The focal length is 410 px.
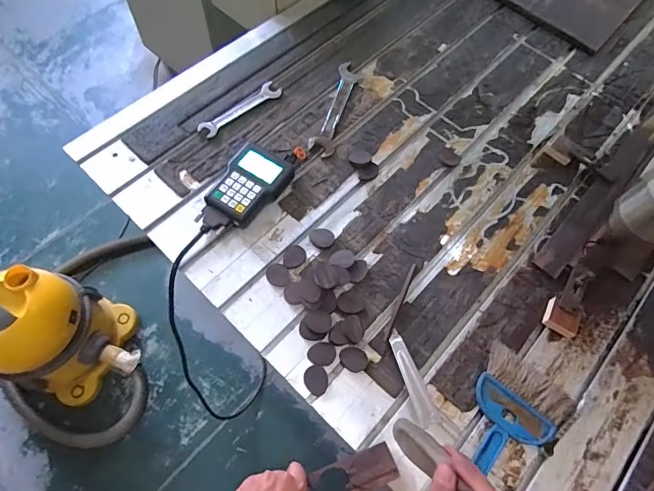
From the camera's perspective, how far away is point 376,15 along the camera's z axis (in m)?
0.975

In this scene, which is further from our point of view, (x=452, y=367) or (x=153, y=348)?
(x=153, y=348)

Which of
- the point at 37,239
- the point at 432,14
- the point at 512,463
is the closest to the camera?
the point at 512,463

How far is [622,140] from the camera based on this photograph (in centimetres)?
86.2

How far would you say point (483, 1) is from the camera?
103.5 cm

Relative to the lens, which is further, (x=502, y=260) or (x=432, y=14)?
(x=432, y=14)

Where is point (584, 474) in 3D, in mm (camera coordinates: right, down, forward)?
(373, 332, 595)

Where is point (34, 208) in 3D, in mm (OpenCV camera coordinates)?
(-1120, -143, 1576)

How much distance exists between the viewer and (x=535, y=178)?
81.6 cm

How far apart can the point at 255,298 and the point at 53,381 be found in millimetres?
925

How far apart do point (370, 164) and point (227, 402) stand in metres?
0.914

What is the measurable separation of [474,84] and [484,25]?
0.200m

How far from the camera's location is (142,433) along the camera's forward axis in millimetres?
1253

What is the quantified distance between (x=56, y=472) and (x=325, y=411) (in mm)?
1070

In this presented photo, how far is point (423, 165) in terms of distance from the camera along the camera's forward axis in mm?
813

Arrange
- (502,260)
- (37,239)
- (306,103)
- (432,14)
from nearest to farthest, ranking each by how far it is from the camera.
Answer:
(502,260) → (306,103) → (432,14) → (37,239)

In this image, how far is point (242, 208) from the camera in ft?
2.352

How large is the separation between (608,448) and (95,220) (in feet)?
5.359

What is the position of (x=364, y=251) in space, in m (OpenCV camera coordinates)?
(0.066, 0.010, 0.725)

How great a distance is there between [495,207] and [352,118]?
33.5 centimetres

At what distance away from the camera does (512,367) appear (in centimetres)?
63.4

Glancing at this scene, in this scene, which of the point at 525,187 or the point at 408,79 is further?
the point at 408,79

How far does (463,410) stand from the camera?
24.48 inches
